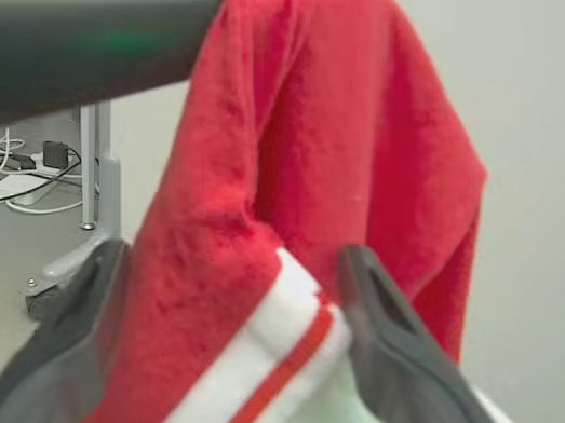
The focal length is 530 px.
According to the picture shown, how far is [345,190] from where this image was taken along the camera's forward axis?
4.10 inches

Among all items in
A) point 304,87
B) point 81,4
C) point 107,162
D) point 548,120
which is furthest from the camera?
point 107,162

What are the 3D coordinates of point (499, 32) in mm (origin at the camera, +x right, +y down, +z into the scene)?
(219, -181, 559)

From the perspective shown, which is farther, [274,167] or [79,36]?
[274,167]

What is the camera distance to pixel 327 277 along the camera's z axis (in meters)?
0.11

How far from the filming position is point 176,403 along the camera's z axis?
0.10 m

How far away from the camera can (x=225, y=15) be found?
85 millimetres

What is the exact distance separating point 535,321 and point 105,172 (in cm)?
68.4

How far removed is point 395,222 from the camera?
0.12 m

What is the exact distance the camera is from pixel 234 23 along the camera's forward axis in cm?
8.4

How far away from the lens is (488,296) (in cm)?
65.3

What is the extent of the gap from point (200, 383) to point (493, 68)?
55.9 cm

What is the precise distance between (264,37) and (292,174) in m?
0.03

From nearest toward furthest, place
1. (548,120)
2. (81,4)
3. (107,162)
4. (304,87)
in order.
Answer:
(81,4), (304,87), (548,120), (107,162)

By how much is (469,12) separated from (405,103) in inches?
20.33

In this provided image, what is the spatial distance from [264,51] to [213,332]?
5.1 centimetres

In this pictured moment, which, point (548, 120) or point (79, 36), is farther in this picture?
point (548, 120)

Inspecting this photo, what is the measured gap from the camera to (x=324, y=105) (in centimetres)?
9.9

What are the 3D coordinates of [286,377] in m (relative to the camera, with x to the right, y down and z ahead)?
(0.001, 0.030, 0.094)

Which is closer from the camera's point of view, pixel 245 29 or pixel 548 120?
pixel 245 29

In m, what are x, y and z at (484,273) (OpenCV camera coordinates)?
(0.237, 0.074, 0.643)

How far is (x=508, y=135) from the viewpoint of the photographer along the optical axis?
0.59 meters
